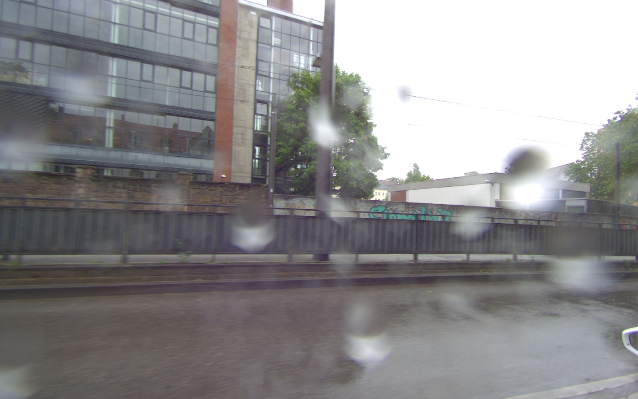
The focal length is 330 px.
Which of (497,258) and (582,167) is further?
(582,167)

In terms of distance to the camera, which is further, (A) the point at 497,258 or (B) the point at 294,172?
(B) the point at 294,172

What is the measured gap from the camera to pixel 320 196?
6723mm

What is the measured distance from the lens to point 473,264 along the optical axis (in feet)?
24.1

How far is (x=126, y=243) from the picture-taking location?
566 cm

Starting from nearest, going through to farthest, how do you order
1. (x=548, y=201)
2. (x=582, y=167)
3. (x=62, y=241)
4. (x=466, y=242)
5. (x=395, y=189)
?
(x=62, y=241), (x=466, y=242), (x=548, y=201), (x=395, y=189), (x=582, y=167)

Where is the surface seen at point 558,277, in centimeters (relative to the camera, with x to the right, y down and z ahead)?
(515, 158, 713)

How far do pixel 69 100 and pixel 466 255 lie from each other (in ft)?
84.1

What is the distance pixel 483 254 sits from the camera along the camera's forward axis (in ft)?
25.2

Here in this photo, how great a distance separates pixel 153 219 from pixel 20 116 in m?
24.2

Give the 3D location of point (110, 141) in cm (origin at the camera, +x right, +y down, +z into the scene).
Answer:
(-1285, -355, 1990)

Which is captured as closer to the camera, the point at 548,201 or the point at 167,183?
the point at 167,183

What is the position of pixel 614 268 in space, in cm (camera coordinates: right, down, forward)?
(740, 161, 825)

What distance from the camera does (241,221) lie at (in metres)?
6.13

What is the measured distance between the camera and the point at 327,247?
6767 mm

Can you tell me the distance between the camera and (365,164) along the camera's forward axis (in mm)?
23380

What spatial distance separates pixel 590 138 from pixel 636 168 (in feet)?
49.1

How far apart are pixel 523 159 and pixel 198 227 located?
2861 inches

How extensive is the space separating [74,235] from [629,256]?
43.0ft

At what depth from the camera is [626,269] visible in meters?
8.40

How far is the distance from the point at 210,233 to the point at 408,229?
412 centimetres

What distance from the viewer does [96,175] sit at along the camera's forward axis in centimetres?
1343

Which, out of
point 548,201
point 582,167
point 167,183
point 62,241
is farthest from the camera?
point 582,167
